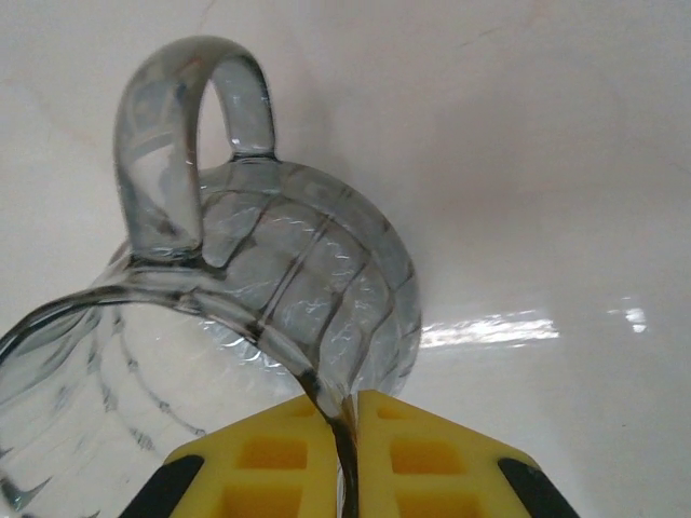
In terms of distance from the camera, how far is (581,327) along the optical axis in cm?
14.7

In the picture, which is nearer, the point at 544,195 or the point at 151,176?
the point at 151,176

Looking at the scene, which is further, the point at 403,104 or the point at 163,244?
the point at 403,104

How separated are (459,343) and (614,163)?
80 mm

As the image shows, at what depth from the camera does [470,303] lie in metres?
0.156

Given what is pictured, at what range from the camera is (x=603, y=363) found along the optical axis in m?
0.148

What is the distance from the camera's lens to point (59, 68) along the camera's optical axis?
0.177m

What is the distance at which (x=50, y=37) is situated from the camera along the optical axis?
174 mm

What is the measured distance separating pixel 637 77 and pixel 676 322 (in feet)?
0.259

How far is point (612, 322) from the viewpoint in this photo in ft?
0.471

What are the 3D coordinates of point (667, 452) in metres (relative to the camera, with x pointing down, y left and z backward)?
(0.070, -0.116, -0.151)

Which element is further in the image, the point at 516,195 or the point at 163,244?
the point at 516,195

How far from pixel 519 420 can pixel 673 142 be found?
0.108m

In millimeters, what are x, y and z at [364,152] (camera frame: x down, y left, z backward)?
(-38, -7, -151)

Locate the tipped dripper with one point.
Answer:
(270, 292)

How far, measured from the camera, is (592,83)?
12.6cm

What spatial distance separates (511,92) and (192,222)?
0.352ft

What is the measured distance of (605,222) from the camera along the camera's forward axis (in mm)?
136
